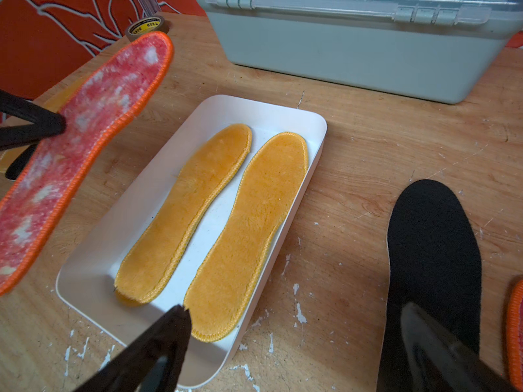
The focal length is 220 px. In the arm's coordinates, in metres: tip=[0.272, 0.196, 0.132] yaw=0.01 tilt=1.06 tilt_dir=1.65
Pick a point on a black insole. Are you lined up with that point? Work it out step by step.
Black insole: at (432, 242)
Going straight down, the gripper lands at: (310, 334)
Error right in the image ≈ 0.123 m
Error up in the image ≈ 0.071 m
Image right, in the arm's axes = (cos(yaw), sin(yaw)) = (cos(0.01), sin(0.01)) = (1.000, 0.010)
Image up, in the arm's axes = (-sin(yaw), cos(yaw)) = (-0.010, 1.000)
Move = error right * image right + error up * image up = 0.123 * (1.000, 0.010) + 0.071 * (-0.010, 1.000) = (0.122, 0.072) m
New position = tip + move = (0.272, 0.196) + (0.122, 0.072) = (0.394, 0.268) m
Length of the move = sqrt(0.122^2 + 0.072^2) = 0.142 m
Lined up (within 0.02 m)? 0.142 >= 0.02, so no
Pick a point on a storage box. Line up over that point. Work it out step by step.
Storage box: at (410, 48)
Going straight down, the gripper lands at: (310, 334)
Error right in the image ≈ 0.135 m
Error up in the image ≈ 0.271 m
Image right, in the arm's axes = (cos(yaw), sin(yaw)) = (cos(0.01), sin(0.01)) = (1.000, 0.010)
Image up, in the arm's axes = (-sin(yaw), cos(yaw)) = (-0.010, 1.000)
Move = error right * image right + error up * image up = 0.135 * (1.000, 0.010) + 0.271 * (-0.010, 1.000) = (0.132, 0.272) m
New position = tip + move = (0.272, 0.196) + (0.132, 0.272) = (0.404, 0.468) m
Length of the move = sqrt(0.132^2 + 0.272^2) = 0.302 m
Lined up to begin with (within 0.02 m)? 0.302 >= 0.02, so no
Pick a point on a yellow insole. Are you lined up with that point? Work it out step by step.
Yellow insole: at (221, 289)
Going straight down, the gripper lands at: (310, 334)
Error right in the image ≈ -0.085 m
Error up in the image ≈ 0.034 m
Image right, in the arm's axes = (cos(yaw), sin(yaw)) = (cos(0.01), sin(0.01)) = (1.000, 0.010)
Image up, in the arm's axes = (-sin(yaw), cos(yaw)) = (-0.010, 1.000)
Move = error right * image right + error up * image up = -0.085 * (1.000, 0.010) + 0.034 * (-0.010, 1.000) = (-0.085, 0.033) m
New position = tip + move = (0.272, 0.196) + (-0.085, 0.033) = (0.187, 0.229) m
Length of the move = sqrt((-0.085)^2 + 0.033^2) = 0.091 m
Lined up (within 0.02 m)? 0.091 >= 0.02, so no
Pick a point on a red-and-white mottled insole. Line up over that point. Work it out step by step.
Red-and-white mottled insole: at (114, 94)
Going straight down, the gripper lands at: (310, 334)
Error right in the image ≈ -0.161 m
Error up in the image ≈ 0.163 m
Image right, in the arm's axes = (cos(yaw), sin(yaw)) = (cos(0.01), sin(0.01)) = (1.000, 0.010)
Image up, in the arm's axes = (-sin(yaw), cos(yaw)) = (-0.010, 1.000)
Move = error right * image right + error up * image up = -0.161 * (1.000, 0.010) + 0.163 * (-0.010, 1.000) = (-0.163, 0.161) m
New position = tip + move = (0.272, 0.196) + (-0.163, 0.161) = (0.109, 0.357) m
Length of the move = sqrt((-0.163)^2 + 0.161^2) = 0.229 m
Lined up to begin with (within 0.02 m)? 0.229 >= 0.02, so no
